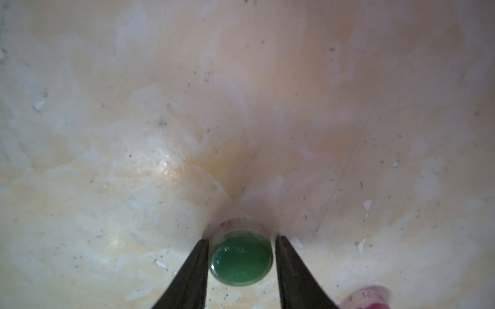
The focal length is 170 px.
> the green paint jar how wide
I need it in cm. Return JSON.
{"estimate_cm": 3.1}
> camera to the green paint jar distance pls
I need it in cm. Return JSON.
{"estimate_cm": 8.5}
